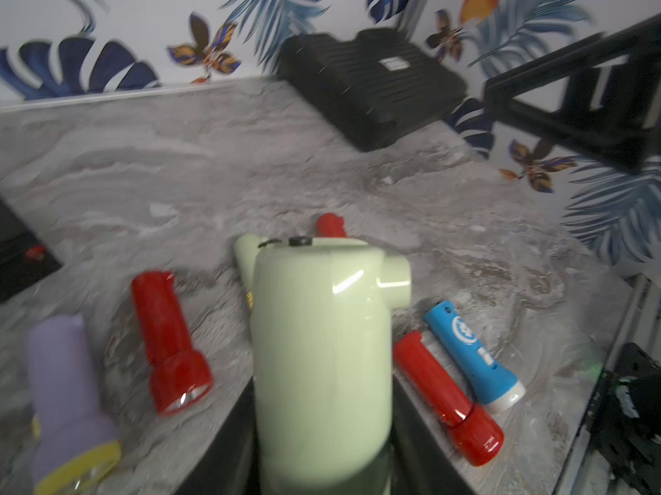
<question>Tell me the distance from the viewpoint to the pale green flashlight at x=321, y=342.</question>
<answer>I'd estimate 6 centimeters.</answer>
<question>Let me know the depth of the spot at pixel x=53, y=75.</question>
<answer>Maybe 39 centimeters.</answer>
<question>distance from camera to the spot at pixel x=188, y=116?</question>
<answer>Looks like 44 centimeters.</answer>
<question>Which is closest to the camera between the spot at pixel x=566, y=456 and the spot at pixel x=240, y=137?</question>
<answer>The nearer one is the spot at pixel x=566, y=456.</answer>
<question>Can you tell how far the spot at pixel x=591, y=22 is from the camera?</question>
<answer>I'd estimate 47 centimeters.</answer>
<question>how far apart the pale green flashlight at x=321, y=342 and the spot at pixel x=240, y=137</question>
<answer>About 46 centimeters, straight-line.</answer>
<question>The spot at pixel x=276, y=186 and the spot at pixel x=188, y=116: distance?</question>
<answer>~19 centimeters</answer>
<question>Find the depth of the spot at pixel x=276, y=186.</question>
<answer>Somewhere near 42 centimeters.</answer>
